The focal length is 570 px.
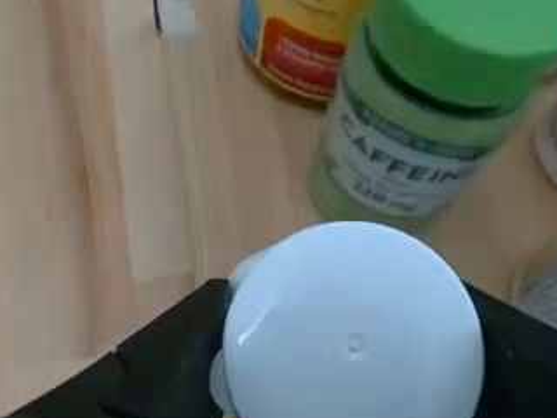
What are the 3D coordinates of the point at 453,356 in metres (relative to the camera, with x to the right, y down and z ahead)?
(0.026, 0.022, 0.085)

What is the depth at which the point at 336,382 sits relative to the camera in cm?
8.4

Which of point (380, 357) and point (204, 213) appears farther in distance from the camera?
point (204, 213)

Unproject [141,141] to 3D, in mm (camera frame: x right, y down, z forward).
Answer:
(-61, -30, 255)

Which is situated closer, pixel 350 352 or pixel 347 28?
pixel 350 352

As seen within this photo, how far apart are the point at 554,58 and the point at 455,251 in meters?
0.10

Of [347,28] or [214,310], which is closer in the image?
[214,310]

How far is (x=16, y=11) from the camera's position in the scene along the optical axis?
281 millimetres

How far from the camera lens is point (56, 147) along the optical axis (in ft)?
0.82

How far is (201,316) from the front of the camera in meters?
0.09

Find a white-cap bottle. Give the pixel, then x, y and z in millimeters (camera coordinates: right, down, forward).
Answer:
(348, 357), at (11, 22, 85)

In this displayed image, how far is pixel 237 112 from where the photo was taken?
0.701 feet

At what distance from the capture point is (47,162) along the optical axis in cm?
24.6

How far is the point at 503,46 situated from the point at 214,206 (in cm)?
11.2

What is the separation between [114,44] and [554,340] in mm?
253

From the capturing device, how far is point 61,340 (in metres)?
0.21

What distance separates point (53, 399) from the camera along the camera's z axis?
6.3 centimetres

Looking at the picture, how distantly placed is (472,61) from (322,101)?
0.321 ft
